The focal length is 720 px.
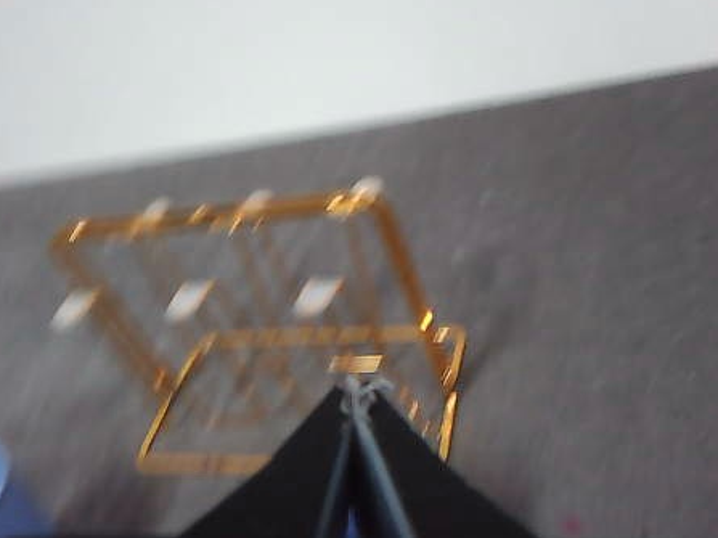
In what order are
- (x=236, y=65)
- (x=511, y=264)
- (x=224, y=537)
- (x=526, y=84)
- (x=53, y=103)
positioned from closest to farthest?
(x=224, y=537), (x=511, y=264), (x=526, y=84), (x=236, y=65), (x=53, y=103)

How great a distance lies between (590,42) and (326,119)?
304 mm

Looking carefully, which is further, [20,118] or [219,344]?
[20,118]

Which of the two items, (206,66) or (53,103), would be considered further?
(53,103)

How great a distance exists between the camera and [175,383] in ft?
1.880

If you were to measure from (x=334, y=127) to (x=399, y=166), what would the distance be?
0.149m

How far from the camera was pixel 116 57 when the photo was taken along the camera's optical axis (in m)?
0.856

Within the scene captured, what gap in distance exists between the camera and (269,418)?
51.8cm

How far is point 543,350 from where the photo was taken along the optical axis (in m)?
0.491

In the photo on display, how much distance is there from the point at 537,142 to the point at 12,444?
530 mm

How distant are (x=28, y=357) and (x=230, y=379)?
227mm

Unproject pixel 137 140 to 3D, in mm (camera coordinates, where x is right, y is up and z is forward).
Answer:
(-285, 166, 933)

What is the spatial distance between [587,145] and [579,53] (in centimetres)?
13.6

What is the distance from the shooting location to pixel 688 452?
1.326 feet

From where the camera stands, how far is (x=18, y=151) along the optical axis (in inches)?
38.75

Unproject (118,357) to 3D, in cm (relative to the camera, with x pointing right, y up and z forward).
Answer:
(-20.8, -7.6, 62.7)

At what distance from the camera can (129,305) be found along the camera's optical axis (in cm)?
68.4

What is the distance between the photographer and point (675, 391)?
436 millimetres

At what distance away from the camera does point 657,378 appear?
0.447 m

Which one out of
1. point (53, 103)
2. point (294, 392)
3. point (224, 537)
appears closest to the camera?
point (224, 537)

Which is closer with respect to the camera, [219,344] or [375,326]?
[375,326]

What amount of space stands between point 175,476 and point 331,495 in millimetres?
441

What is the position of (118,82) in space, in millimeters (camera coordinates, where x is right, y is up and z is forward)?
(-292, 226, 881)
